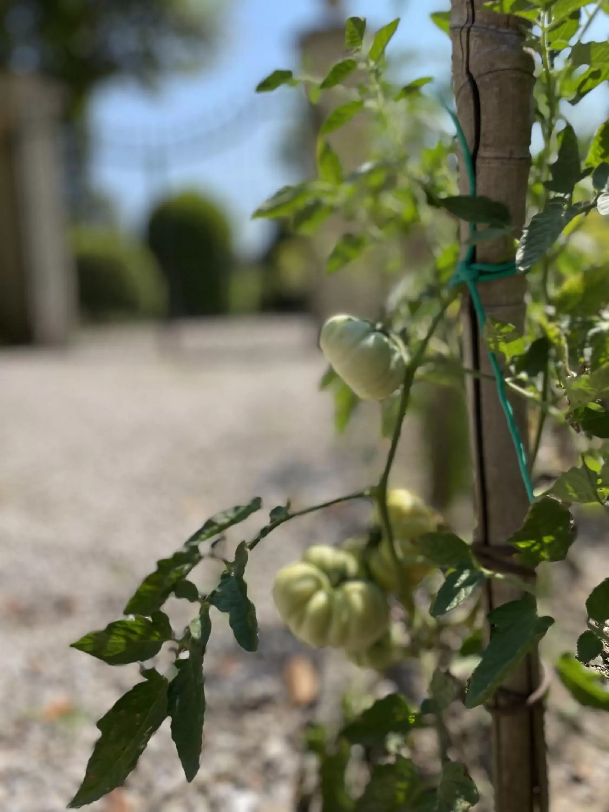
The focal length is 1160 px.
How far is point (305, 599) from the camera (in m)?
0.74
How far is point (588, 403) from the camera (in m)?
0.56
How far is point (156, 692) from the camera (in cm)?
56.5
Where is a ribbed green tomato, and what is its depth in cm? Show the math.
Pixel: (330, 602)
Edges: (276, 575), (384, 631)
Span in pixels = √((384 − 276)² + (631 − 575)²) = 122 px
Real span ≈ 7.7 cm
Depth = focal length × real span ÷ span in pixels = 1160 × 7.7 ÷ 122 = 73.2 cm
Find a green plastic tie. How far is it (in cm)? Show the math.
Pixel: (472, 279)
Edges: (449, 110), (530, 500)
Span in pixels = √((530 − 449)² + (500 − 110)²) = 398 px
Real span ≈ 21.7 cm
Depth = focal length × real span ÷ span in pixels = 1160 × 21.7 ÷ 398 = 63.2 cm
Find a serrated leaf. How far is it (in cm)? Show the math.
Pixel: (190, 698)
Edges: (187, 779), (205, 606)
Span in pixels = √((205 − 187)² + (779 − 606)²) = 174 px
Real span ≈ 8.3 cm
Depth = focal length × real span ÷ span in pixels = 1160 × 8.3 ÷ 174 = 55.3 cm
